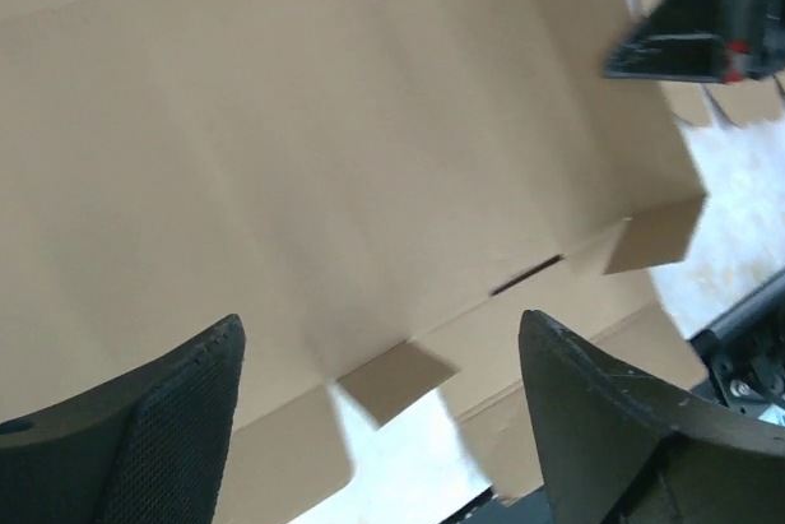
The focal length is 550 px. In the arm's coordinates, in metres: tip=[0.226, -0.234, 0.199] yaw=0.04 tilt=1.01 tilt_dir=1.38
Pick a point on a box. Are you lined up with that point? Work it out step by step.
Box: pixel (306, 138)
Spot straight below the gripper: (275, 315)
Gap right in the picture ≈ 0.015 m
Gap up in the picture ≈ 0.107 m
Picture right, in the arm's axes = (cos(yaw), sin(yaw)) = (cos(0.04), sin(0.04)) = (0.999, 0.040)
Picture up, in the arm's axes = (-sin(yaw), cos(yaw)) = (-0.040, 0.999)
Move = gap right × picture right + gap up × picture up = 0.015 × (0.999, 0.040) + 0.107 × (-0.040, 0.999) = (0.011, 0.107) m
New position = tip + move = (0.226, -0.234) + (0.011, 0.107) = (0.237, -0.127) m
Distance to move = √(0.011² + 0.107²) = 0.108 m
Lined up (within 0.02 m)? 0.108 ≥ 0.02, so no
